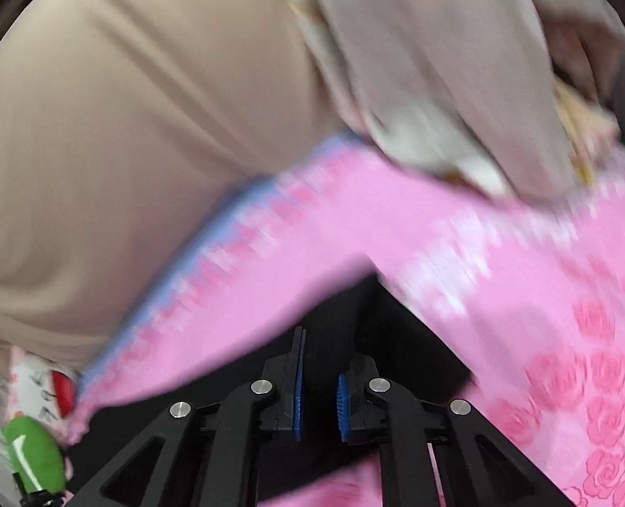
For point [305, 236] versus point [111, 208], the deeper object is point [111, 208].
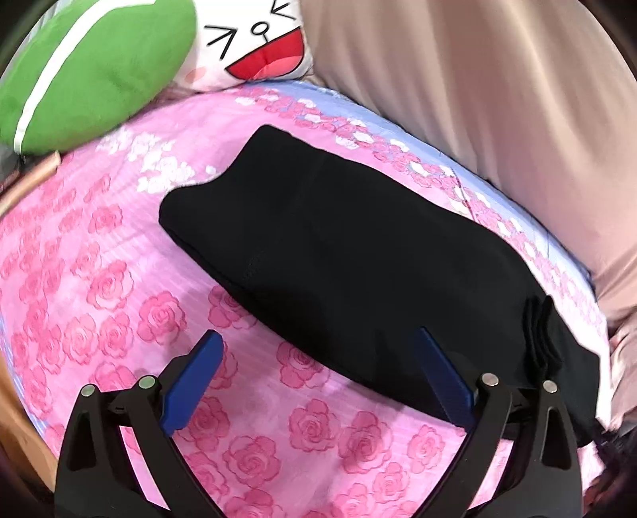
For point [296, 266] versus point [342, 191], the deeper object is point [342, 191].
